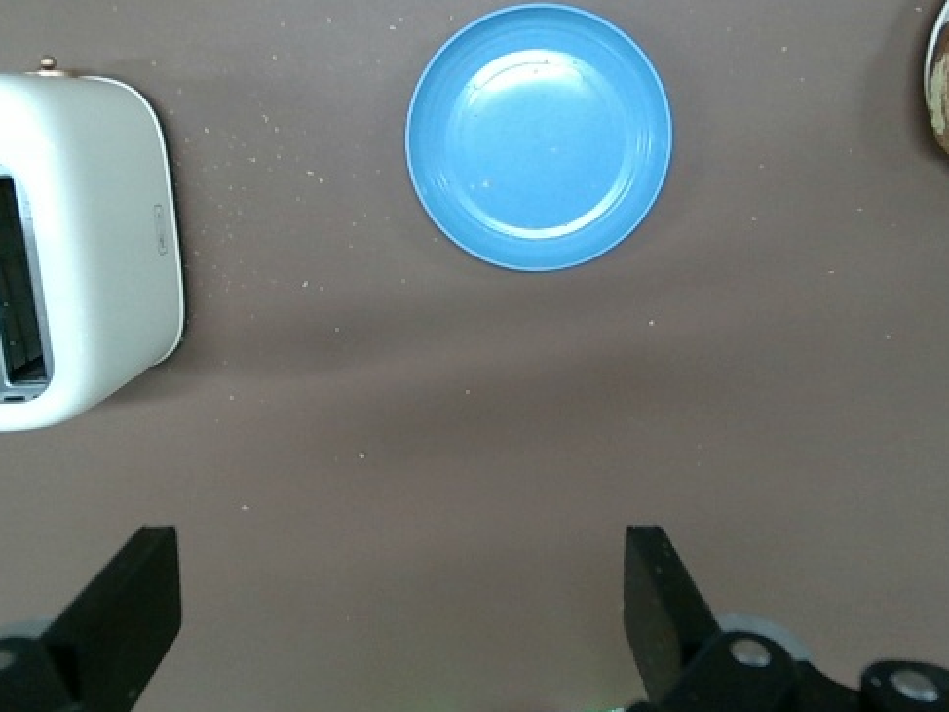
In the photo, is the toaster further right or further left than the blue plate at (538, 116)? left
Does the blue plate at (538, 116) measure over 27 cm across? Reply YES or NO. NO.
